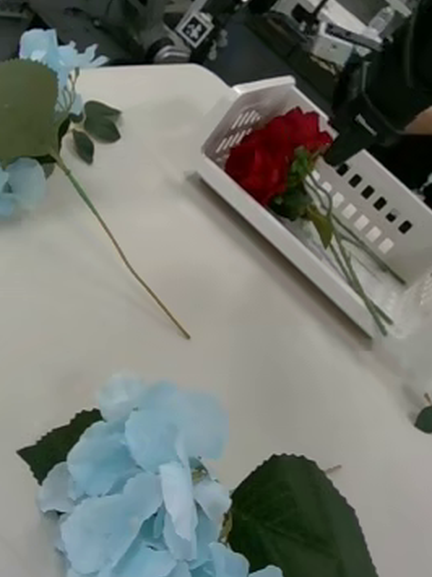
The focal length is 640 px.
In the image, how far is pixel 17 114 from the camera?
1.497ft

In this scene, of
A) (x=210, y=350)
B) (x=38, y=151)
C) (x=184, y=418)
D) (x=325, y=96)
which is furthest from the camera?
(x=325, y=96)

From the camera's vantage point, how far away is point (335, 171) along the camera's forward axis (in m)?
0.95

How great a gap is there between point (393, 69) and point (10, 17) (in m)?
2.39

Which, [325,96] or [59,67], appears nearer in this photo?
[59,67]

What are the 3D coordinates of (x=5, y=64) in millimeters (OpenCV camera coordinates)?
(-152, -162, 443)

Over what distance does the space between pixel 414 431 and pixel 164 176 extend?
1.303ft

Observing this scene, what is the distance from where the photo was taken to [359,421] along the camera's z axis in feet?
2.14

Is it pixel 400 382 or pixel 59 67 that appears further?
pixel 400 382

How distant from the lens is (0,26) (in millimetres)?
2459

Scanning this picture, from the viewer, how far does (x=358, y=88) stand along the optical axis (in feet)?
2.13

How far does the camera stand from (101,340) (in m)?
0.50

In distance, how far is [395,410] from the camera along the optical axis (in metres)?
0.71

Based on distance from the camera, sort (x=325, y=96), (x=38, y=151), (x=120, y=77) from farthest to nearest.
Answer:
(x=325, y=96) → (x=120, y=77) → (x=38, y=151)

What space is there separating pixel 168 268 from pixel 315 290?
9.32 inches

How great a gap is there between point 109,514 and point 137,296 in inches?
9.63

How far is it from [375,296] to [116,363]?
471mm

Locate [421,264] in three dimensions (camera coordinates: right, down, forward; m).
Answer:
(0.302, -0.037, 0.947)

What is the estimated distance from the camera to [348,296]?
753 mm

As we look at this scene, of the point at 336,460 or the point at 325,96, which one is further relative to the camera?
the point at 325,96

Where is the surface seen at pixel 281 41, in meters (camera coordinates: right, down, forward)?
(0.516, -1.935, 4.828)

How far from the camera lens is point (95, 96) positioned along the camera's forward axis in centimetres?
77.5

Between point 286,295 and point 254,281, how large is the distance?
0.05 meters
